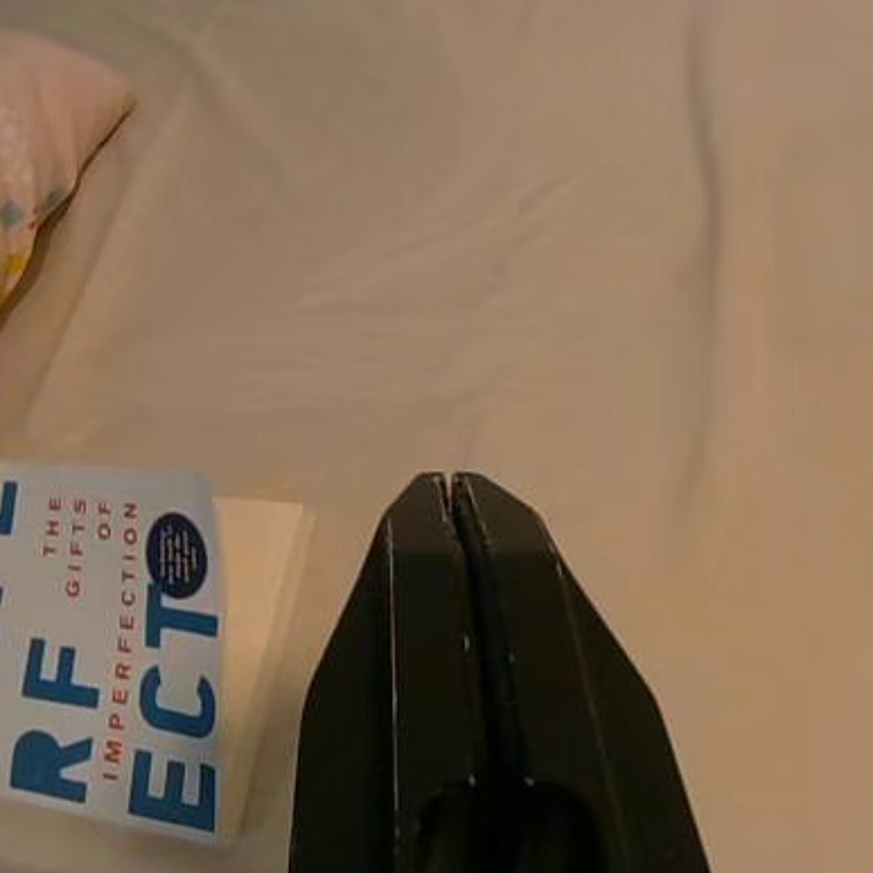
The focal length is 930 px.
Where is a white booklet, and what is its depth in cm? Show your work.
Position in the image: (41, 659)
Opposite edges: (37, 804), (60, 466)
Span in pixels = sqrt((60 - 37)**2 + (804 - 466)**2) = 339 px
Real span ~ 14.1 cm
Depth = focal length * real span / span in pixels = 930 * 14.1 / 339 = 38.7 cm
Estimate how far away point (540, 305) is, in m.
0.489
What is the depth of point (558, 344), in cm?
47.0
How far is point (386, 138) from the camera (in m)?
0.614
